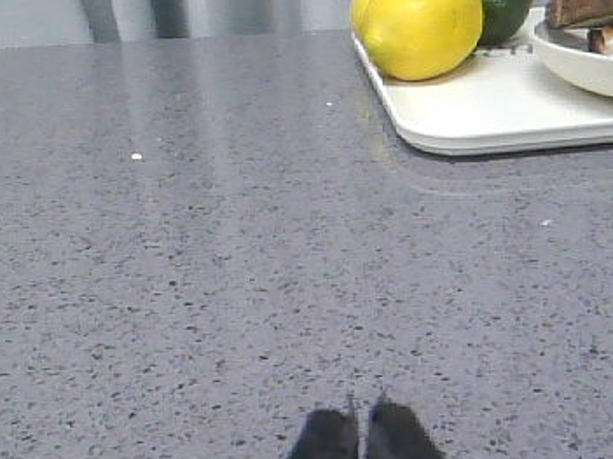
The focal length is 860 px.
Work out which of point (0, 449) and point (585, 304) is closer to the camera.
point (0, 449)
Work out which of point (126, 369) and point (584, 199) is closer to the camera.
point (126, 369)
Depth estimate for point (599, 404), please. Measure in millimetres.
231
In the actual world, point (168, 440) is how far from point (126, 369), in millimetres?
40
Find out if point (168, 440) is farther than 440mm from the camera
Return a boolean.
false
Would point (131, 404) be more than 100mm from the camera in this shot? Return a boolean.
true
